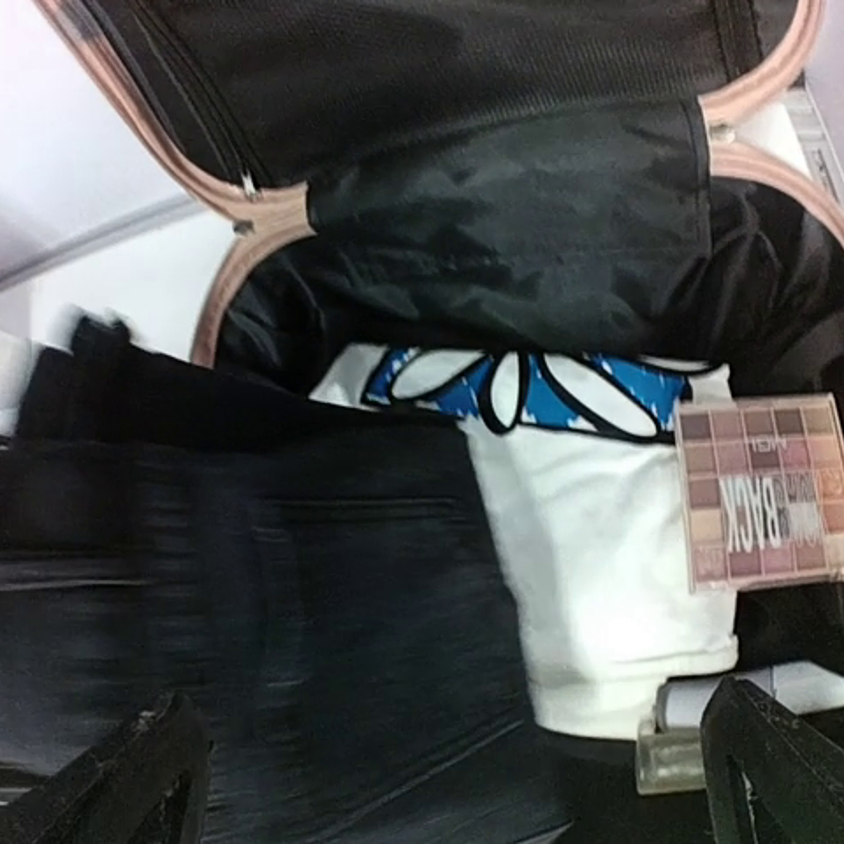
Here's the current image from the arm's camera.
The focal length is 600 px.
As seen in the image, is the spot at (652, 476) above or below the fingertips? above
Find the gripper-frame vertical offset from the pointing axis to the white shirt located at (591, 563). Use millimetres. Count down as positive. +132
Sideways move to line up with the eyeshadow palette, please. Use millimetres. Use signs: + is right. +168
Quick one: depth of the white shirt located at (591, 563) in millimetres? 335
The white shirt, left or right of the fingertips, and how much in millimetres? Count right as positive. +78
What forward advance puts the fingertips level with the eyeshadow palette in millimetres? 187
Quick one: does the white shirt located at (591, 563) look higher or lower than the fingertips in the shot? higher
